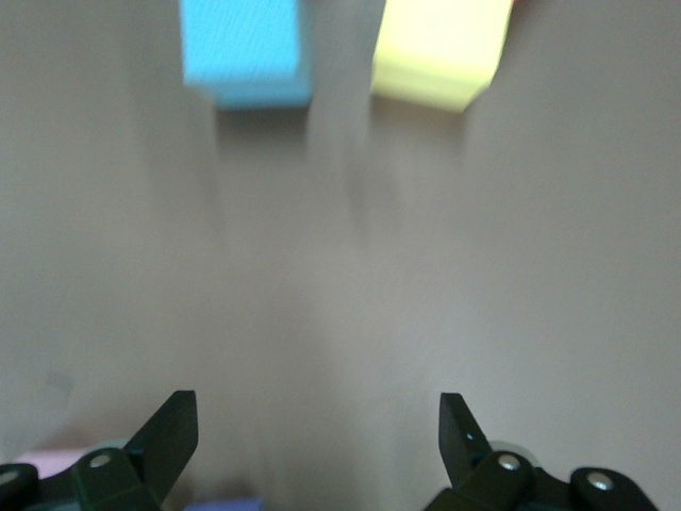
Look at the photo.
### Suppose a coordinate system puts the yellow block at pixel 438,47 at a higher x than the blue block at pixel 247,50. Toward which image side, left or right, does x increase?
right

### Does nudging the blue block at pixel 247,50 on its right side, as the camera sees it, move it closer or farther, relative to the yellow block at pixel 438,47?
farther

